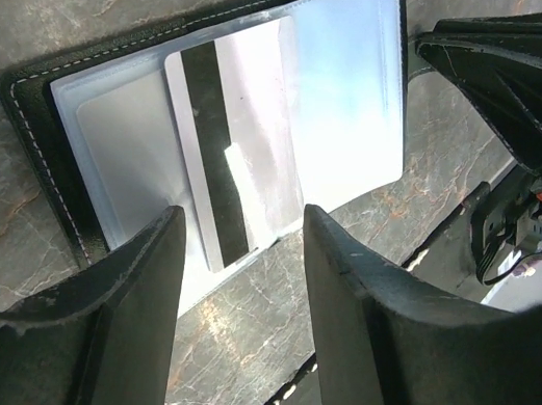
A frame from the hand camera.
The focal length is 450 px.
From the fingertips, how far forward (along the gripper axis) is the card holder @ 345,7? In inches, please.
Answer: That'd be 3.0 in.
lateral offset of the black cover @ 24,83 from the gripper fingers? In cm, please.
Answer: Maybe 5.7 cm left.
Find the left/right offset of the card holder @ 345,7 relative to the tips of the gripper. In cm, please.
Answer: Around 4.1 cm right.
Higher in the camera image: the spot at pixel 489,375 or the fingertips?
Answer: In the camera image, the fingertips appear higher than the spot at pixel 489,375.
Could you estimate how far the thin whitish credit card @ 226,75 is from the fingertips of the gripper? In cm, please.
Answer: Something like 4.7 cm.
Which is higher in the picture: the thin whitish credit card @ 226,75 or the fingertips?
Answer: In the picture, the thin whitish credit card @ 226,75 appears higher than the fingertips.
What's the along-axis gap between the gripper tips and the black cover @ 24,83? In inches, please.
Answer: Roughly 0.4 in.
